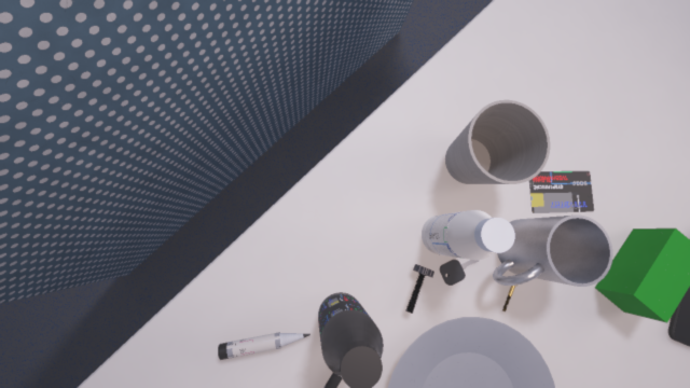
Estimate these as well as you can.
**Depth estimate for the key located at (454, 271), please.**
429 mm.

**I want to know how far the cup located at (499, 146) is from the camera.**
429 mm.

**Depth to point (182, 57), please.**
473 mm.

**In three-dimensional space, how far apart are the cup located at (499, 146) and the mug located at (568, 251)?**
145 mm.

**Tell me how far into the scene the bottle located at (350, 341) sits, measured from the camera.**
270 mm.

